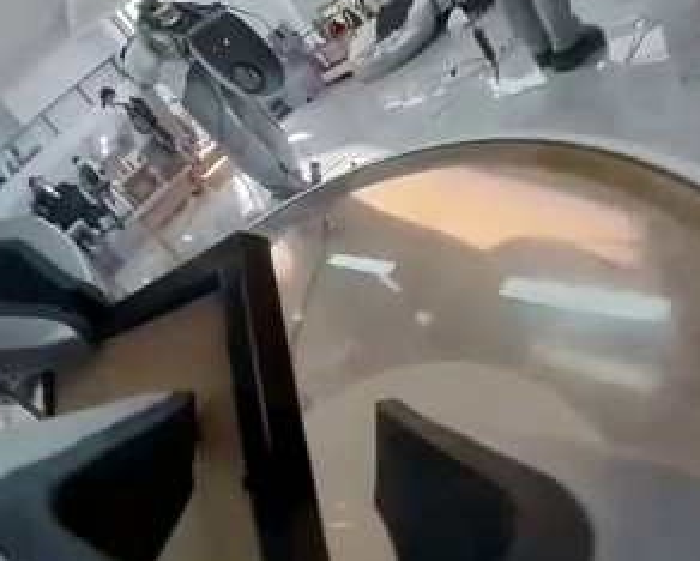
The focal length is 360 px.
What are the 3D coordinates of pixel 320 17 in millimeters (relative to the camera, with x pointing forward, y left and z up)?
(3626, 253, 3114)

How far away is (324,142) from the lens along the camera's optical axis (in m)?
2.377

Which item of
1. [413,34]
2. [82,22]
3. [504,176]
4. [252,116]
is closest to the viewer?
[504,176]

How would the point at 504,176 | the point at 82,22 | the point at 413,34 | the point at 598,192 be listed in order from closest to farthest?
1. the point at 598,192
2. the point at 504,176
3. the point at 413,34
4. the point at 82,22

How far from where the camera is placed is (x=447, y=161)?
30.4cm

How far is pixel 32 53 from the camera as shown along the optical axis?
2.756 m

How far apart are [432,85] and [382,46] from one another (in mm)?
1282

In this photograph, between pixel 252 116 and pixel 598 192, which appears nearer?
pixel 598 192

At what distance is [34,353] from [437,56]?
110.03 inches

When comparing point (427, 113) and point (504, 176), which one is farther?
point (427, 113)

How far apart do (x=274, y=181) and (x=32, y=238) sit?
1.706 metres

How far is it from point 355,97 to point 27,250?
310.1 centimetres

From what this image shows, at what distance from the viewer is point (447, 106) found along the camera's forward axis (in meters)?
1.566

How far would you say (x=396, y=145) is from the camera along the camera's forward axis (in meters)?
1.608

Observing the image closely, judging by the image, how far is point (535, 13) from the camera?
110.5 cm

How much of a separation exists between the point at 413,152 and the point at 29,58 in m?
5.174

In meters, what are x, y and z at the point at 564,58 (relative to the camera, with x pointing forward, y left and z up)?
(1.148, -0.847, 0.787)

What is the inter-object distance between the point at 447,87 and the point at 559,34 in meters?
0.721

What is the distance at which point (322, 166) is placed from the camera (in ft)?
6.640

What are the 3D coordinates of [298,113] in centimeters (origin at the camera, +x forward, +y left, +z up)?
(380.1, 54.7, 189.3)

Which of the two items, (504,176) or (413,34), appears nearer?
(504,176)

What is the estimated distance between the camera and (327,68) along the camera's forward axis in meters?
4.014

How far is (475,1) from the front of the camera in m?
2.505
